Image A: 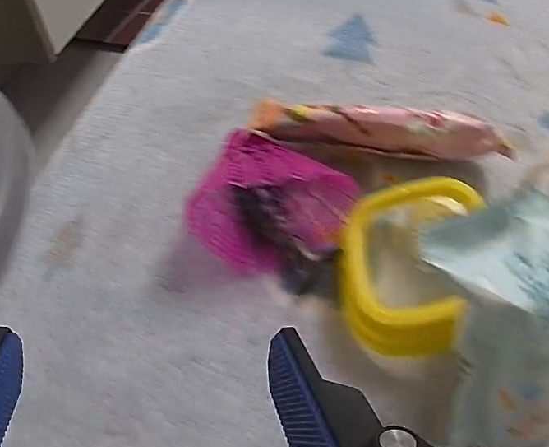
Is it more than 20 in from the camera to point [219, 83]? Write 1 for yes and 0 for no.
0
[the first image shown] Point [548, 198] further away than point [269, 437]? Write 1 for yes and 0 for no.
0
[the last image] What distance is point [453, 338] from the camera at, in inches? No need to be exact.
7
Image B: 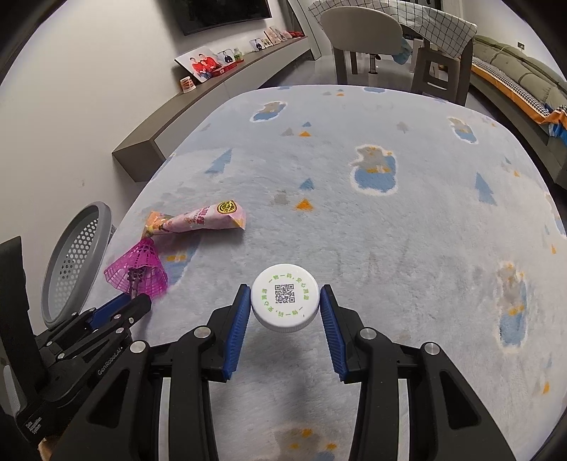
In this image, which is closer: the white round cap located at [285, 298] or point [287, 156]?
white round cap located at [285, 298]
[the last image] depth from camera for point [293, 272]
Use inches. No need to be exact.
5
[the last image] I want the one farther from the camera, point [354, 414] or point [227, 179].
point [227, 179]
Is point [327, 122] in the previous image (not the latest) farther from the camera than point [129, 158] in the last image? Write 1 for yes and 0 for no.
0
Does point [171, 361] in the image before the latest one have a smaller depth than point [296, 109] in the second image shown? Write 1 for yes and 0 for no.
1
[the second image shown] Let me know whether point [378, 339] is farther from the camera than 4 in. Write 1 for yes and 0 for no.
0
